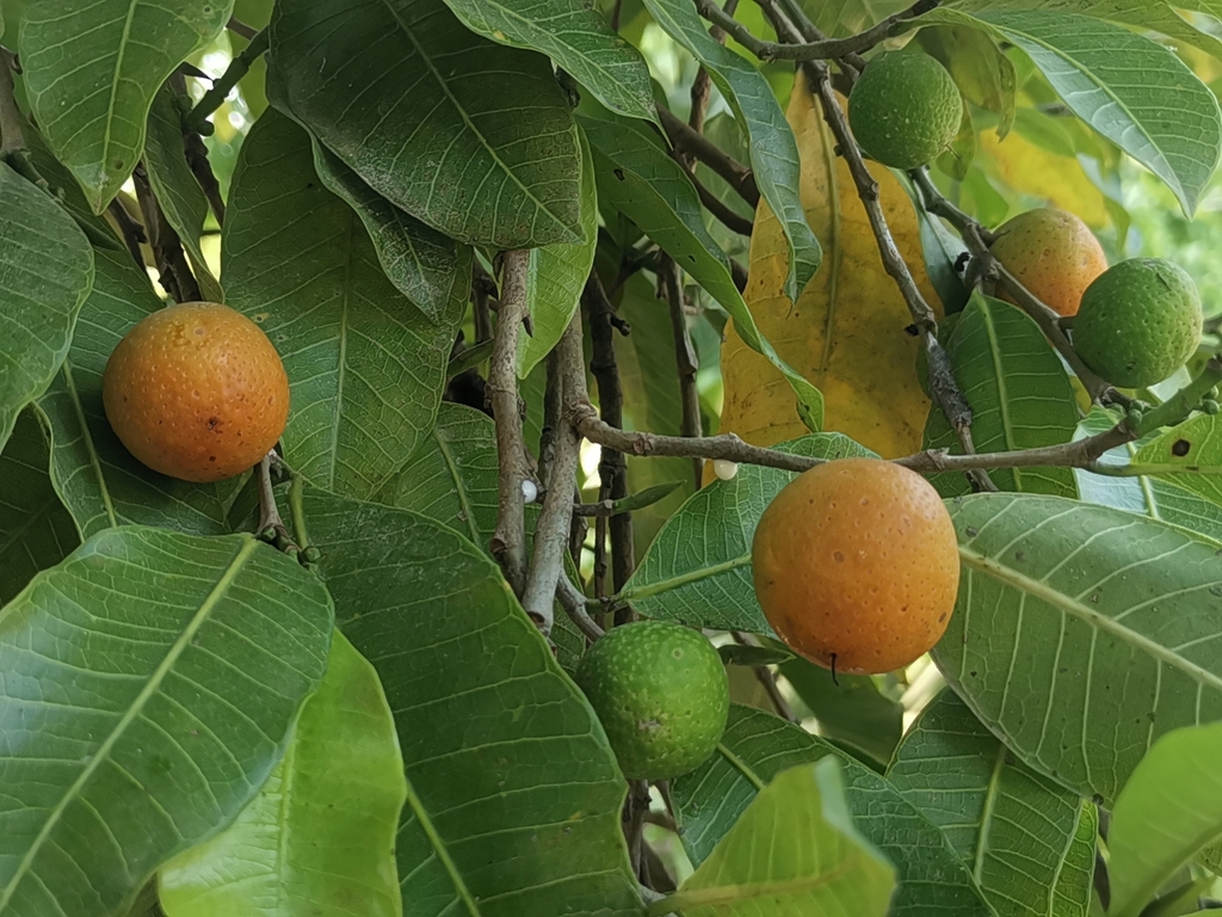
Relative to the camera, the green unripe fruit at column 656, row 697 sits at a depth of 30 centimetres.
In camera coordinates, the orange ripe fruit at column 857, row 566 has a depth of 29 centimetres.
The yellow leaf at column 831, row 312 and the green unripe fruit at column 656, row 697 sit about 16 centimetres from each other.
Given the thin twig at column 508, row 419 and the yellow leaf at column 831, row 312, the farther one from the lens is the yellow leaf.
Between the surface at column 1110, row 338 and the surface at column 135, row 785, the one that lies farther from the camera is the surface at column 1110, row 338.
The green leaf at column 332, row 317 is at a depth of 35 centimetres.
The camera sees the surface at column 247, row 597 at a depth of 29 centimetres.
